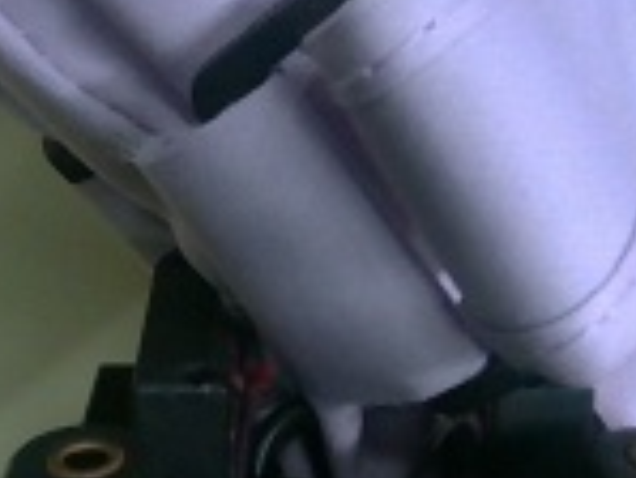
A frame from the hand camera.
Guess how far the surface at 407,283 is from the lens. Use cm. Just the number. 7.6
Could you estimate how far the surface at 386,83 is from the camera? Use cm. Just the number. 6.6
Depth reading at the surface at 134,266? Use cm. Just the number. 18.4
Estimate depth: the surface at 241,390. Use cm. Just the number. 8.1
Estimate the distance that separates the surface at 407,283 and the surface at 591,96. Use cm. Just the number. 2.0
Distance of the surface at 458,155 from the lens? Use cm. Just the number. 6.8
